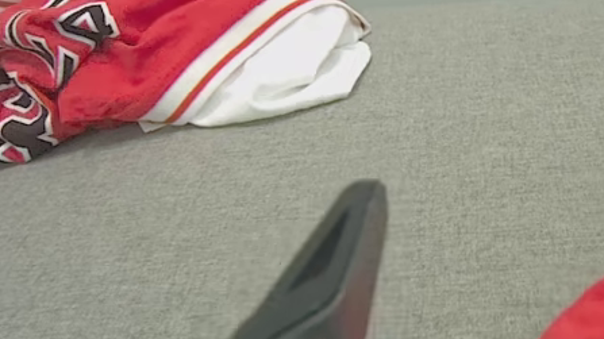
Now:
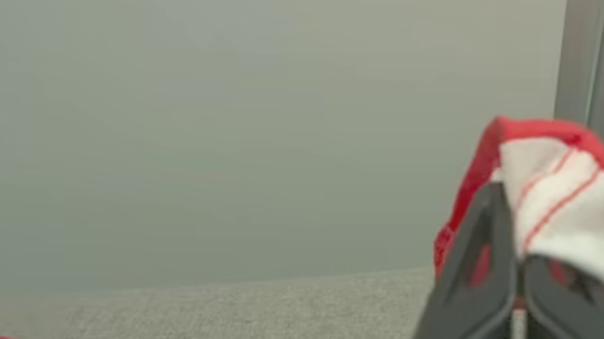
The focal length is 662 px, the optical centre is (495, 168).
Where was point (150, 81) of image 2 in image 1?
out of view
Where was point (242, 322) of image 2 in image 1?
[467, 5]
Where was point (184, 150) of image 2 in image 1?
out of view
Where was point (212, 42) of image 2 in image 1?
out of view
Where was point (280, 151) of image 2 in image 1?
out of view
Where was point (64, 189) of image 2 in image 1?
out of view
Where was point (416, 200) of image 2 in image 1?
out of view
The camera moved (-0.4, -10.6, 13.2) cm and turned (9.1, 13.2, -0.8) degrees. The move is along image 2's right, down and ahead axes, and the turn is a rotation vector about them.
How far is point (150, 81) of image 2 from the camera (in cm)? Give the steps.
Match in image 1: out of view, so can't triangulate
Estimated depth ~ 52.0 cm
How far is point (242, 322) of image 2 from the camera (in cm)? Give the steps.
Match in image 1: (467, 5)
Lens distortion: small
With the camera's turn undone = (467, 5) rotated by (-9.1, -13.2, 0.8) degrees = (314, 108)
Parallax in y = 108 - 322 = -214 px
Pixels from centre = 108 - 168 = -60 px
Depth = (focal length * move down - pixels from centre * move ahead) / parallax = (662 * (-10.6) - (-60) * 13.2) / (-214) = (-7017.2 - (-792)) / (-214) = -6225.2 / (-214) = 29.1 cm
